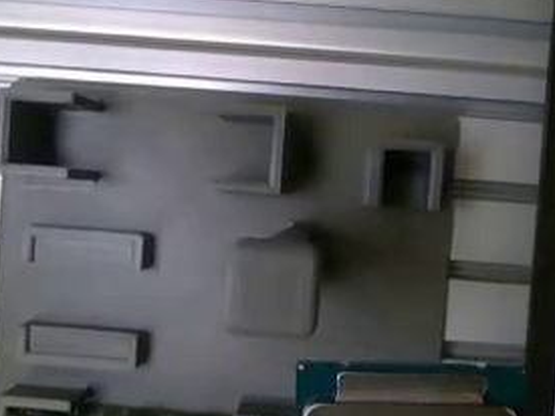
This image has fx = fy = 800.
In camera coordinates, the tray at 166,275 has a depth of 39.1 centimetres.
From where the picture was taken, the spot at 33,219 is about 39.6 centimetres away.
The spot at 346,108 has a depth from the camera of 38.2 centimetres.
